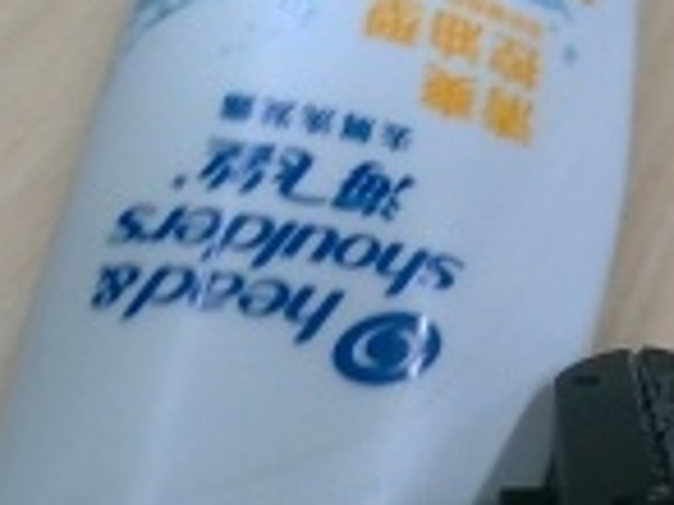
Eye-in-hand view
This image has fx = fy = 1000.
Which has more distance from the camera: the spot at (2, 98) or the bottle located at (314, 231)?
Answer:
The spot at (2, 98) is the more distant one.
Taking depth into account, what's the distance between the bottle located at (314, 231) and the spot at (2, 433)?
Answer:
Best guess: 4.4 centimetres.
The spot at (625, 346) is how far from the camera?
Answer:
Looks like 12.9 centimetres.
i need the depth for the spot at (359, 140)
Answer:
It's roughly 12.2 centimetres from the lens.
